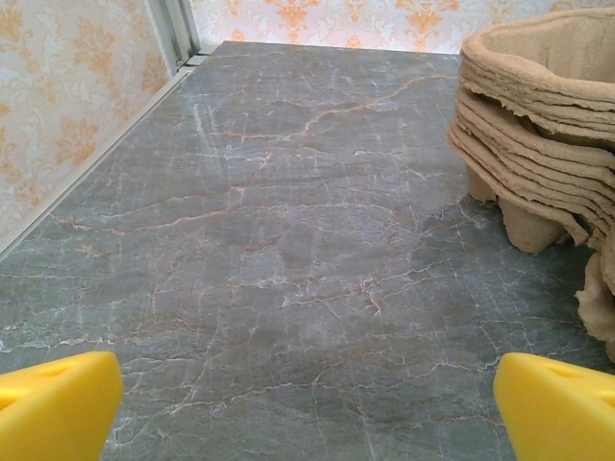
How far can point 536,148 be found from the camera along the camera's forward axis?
153 mm

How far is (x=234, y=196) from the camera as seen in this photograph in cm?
25.8

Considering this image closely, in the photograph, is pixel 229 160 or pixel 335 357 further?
pixel 229 160

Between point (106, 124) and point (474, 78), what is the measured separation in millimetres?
364

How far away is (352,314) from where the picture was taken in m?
0.19

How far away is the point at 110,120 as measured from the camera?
1.317ft

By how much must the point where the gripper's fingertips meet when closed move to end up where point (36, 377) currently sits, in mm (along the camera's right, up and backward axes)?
(-55, 5, 18)

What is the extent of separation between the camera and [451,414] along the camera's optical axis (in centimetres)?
15.7

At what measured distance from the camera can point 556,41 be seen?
0.636ft

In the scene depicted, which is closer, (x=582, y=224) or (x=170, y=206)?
(x=582, y=224)

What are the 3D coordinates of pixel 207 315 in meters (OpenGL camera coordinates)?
(-0.050, -0.044, -0.198)

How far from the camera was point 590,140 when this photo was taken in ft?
0.46

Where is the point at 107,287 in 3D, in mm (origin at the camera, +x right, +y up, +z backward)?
(-111, -32, -214)

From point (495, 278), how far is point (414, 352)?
0.211 feet

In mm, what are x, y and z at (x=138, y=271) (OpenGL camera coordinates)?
(-96, -23, -220)

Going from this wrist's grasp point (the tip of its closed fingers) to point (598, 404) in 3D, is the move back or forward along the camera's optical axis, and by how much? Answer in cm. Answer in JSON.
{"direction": "back", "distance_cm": 2.8}

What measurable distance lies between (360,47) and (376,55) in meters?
0.04

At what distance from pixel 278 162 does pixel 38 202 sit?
0.751 feet

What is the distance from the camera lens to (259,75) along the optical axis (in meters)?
0.38

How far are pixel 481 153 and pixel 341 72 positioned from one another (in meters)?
0.22

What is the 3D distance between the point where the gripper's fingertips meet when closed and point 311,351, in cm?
9.0

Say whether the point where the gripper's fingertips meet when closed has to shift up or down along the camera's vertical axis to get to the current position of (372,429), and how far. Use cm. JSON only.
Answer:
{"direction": "down", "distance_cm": 4.8}

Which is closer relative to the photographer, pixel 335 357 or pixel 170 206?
pixel 335 357

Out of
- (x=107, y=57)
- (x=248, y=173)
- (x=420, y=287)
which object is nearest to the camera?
(x=420, y=287)

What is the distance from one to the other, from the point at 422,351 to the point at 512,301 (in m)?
0.06

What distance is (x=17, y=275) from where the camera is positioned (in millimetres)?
224

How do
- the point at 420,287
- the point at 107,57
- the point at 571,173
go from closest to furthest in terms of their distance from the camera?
the point at 571,173
the point at 420,287
the point at 107,57
